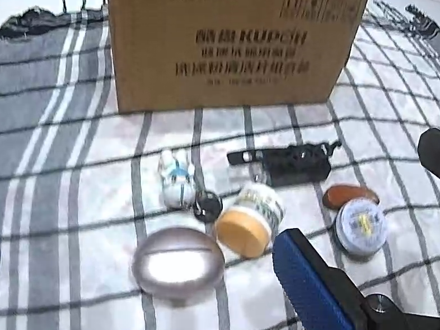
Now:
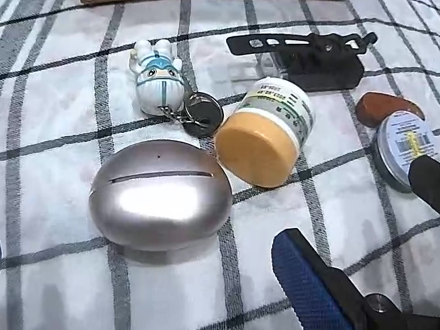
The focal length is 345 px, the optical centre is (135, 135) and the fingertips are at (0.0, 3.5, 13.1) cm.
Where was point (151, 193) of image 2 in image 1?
[171, 259]
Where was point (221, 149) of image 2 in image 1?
[219, 233]
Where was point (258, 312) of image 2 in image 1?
out of view
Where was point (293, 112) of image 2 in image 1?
[267, 209]
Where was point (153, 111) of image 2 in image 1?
[173, 204]
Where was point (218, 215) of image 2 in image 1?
[216, 275]
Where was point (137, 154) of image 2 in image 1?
[163, 236]
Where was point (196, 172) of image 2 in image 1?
[202, 248]
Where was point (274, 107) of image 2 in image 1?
[254, 206]
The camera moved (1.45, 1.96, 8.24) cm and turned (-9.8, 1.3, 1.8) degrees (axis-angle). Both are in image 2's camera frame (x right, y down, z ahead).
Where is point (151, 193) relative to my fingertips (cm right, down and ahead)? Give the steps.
Same point in image 1: (171, 259)
Lens distortion: too large to triangulate
Depth ≈ 14.0 cm
Right of the camera = (x − centre x) × depth ÷ focal length = (151 − 135) × 14.0 ÷ 345 = 0.6 cm
Down from the camera = (y − centre y) × depth ÷ focal length = (193 − 135) × 14.0 ÷ 345 = 2.4 cm
From the fingertips = (right, down, depth) − fingertips = (0.6, 2.4, 14.0) − (0.0, 3.5, 13.1) = (0.6, -1.1, 0.9) cm
If I closed now, would that point be between the fingertips? maybe
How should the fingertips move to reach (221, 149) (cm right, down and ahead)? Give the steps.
Same point in image 1: (219, 233)
Lens distortion: too large to triangulate
Depth ≈ 16.3 cm
Right of the camera = (x − centre x) × depth ÷ focal length = (221 − 135) × 16.3 ÷ 345 = 4.1 cm
Down from the camera = (y − centre y) × depth ÷ focal length = (149 − 135) × 16.3 ÷ 345 = 0.7 cm
From the fingertips = (right, down, depth) − fingertips = (4.1, 0.7, 16.3) − (0.0, 3.5, 13.1) = (4.1, -2.8, 3.2) cm
If I closed now, would that point be between the fingertips? no
